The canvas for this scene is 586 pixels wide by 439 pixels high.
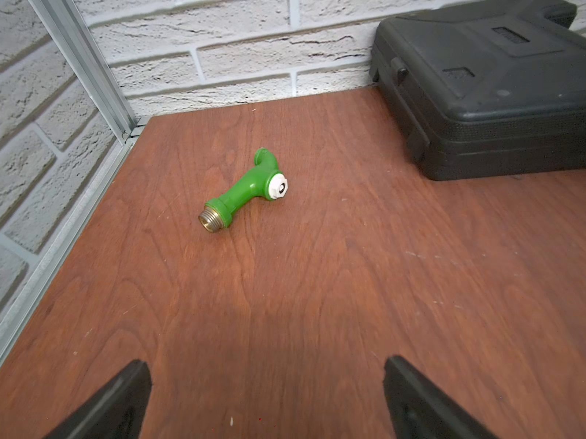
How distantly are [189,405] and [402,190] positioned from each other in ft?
0.753

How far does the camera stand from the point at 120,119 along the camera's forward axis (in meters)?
0.382

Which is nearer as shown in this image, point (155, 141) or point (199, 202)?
point (199, 202)

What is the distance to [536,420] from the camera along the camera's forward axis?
13.4 centimetres

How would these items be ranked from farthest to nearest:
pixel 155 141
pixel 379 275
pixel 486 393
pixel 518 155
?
1. pixel 155 141
2. pixel 518 155
3. pixel 379 275
4. pixel 486 393

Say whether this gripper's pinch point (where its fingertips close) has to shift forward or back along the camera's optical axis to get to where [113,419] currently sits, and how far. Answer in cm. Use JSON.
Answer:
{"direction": "back", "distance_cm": 2.8}

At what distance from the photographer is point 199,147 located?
310 millimetres

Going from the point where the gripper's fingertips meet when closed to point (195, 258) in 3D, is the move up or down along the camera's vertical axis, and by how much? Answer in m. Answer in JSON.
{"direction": "up", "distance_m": 0.021}

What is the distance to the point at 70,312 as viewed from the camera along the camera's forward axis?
0.183 m

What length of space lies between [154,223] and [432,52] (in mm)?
318

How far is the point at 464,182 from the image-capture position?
0.238m

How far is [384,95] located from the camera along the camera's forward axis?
1.091 feet

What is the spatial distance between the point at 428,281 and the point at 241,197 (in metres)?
0.159

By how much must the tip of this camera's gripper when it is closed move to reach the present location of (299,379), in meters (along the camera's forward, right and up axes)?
(0.054, 0.013, -0.038)

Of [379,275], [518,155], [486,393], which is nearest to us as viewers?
[486,393]

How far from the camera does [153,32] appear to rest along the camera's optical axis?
33.1 centimetres

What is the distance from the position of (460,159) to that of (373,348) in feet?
0.506

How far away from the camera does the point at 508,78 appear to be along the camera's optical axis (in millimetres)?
217

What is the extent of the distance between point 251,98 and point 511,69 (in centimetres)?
31.2

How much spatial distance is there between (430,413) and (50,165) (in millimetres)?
421

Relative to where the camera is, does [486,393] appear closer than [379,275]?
Yes

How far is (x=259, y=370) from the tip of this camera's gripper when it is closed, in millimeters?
70

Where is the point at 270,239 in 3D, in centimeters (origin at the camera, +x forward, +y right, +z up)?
(21.3, -2.0, -1.7)

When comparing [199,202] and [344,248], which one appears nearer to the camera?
[344,248]

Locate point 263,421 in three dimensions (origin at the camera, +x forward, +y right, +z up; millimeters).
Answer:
(135, -17, -107)

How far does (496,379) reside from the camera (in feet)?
0.480

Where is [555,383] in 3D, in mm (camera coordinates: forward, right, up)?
(145, 139, -83)
